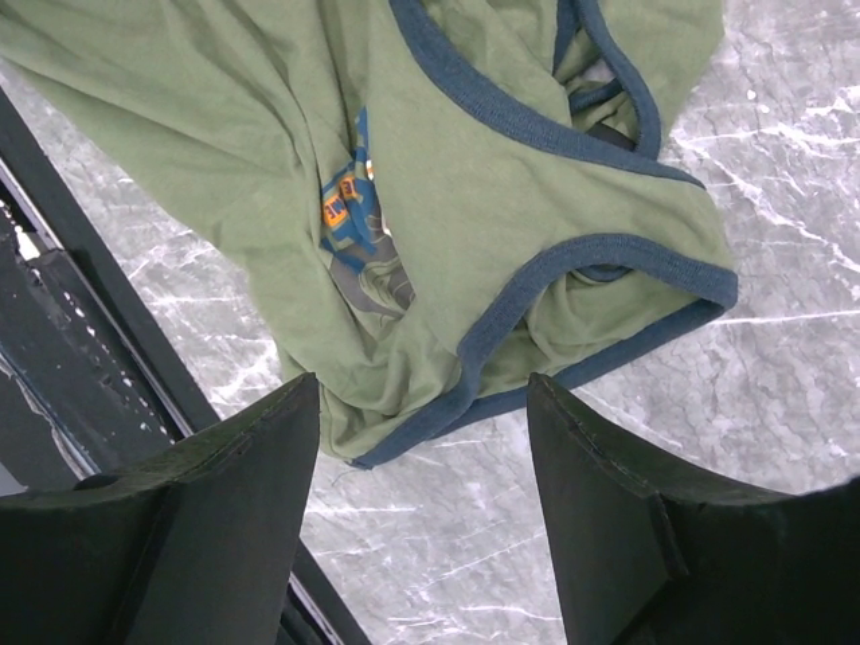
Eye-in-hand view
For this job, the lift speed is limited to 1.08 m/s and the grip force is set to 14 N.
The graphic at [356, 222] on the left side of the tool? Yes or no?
Yes.
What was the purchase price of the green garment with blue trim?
The photo cannot show that.
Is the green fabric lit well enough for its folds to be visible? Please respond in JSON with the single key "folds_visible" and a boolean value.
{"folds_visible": true}
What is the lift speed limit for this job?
1.08 m/s
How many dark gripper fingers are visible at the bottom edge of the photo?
Two dark gripper fingers are visible.
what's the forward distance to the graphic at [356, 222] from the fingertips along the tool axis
Along where the gripper points, the separation between its tips and the graphic at [356, 222] is 5.4in.
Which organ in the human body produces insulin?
The pancreas.
